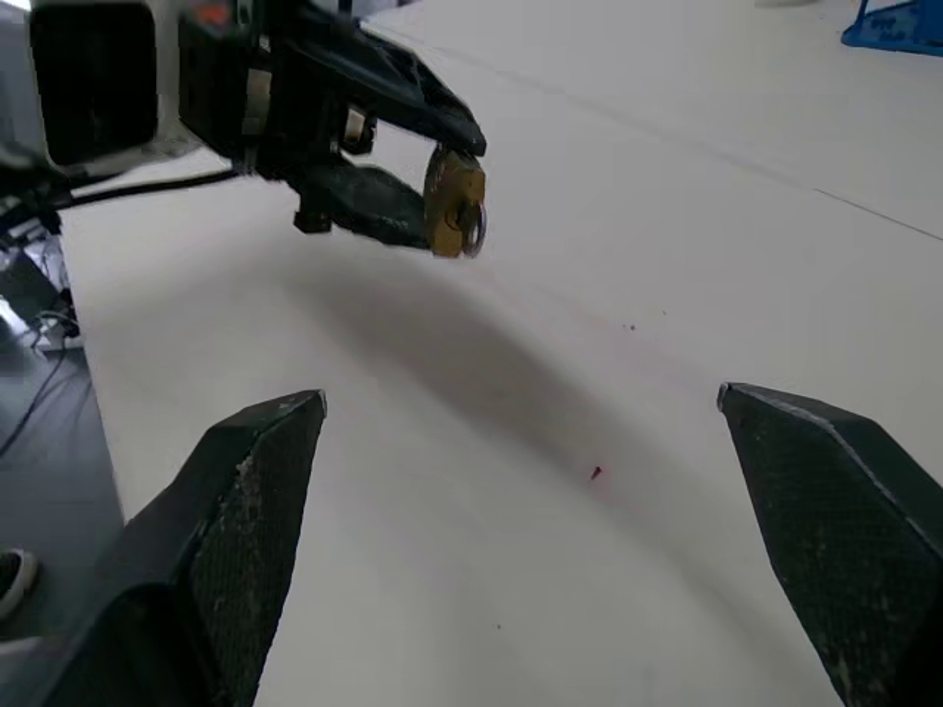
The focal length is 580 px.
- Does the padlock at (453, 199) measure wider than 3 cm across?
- no
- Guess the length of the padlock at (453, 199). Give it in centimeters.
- Estimated 2.9 cm.
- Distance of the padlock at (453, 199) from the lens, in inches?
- That's 6.1 in.
